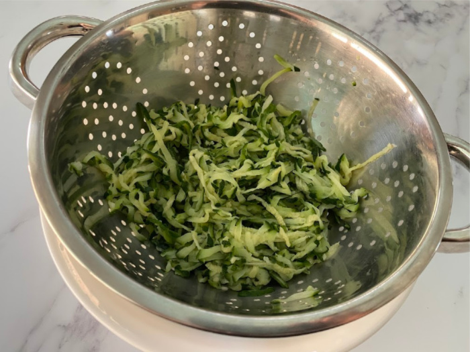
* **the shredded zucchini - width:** 17.4 cm.
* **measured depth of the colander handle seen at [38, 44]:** 41.3 cm.
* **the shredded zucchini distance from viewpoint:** 42.6 cm.
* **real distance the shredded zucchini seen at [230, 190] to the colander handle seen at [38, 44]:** 14.1 cm.
